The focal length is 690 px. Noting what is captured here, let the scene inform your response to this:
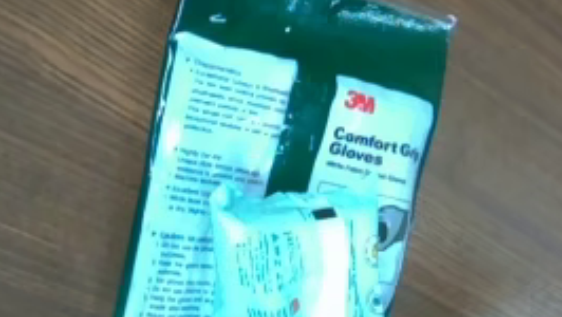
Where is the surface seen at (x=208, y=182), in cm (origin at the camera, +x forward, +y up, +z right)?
(27.3, -0.9, -2.9)

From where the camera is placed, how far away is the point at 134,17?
26.9 cm

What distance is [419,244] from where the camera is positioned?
13.28 inches

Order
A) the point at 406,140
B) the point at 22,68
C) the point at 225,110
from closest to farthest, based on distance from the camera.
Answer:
the point at 22,68 < the point at 225,110 < the point at 406,140

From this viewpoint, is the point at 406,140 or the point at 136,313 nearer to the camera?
the point at 136,313

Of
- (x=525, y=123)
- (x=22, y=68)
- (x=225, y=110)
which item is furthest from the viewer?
(x=525, y=123)

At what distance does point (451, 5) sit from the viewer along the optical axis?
0.34 m

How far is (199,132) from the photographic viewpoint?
270 millimetres

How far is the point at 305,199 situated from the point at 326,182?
0.071ft

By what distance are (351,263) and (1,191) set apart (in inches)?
5.35

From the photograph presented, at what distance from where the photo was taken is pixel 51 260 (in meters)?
0.26

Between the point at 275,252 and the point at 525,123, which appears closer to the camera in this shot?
the point at 275,252

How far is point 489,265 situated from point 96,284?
19.8 cm

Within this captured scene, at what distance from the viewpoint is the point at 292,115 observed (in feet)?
0.94

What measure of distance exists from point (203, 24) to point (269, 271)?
100 millimetres

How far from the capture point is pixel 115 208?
0.27 m

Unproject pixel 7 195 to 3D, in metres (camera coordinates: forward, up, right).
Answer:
(0.255, -0.014, -0.103)

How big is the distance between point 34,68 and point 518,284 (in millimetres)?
264

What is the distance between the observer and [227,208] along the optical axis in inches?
10.48

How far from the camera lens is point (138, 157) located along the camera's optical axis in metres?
0.28

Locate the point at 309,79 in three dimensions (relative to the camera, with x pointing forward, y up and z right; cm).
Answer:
(28.9, 3.4, 1.2)

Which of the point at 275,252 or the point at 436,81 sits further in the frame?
the point at 436,81

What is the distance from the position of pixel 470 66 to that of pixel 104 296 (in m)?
0.20
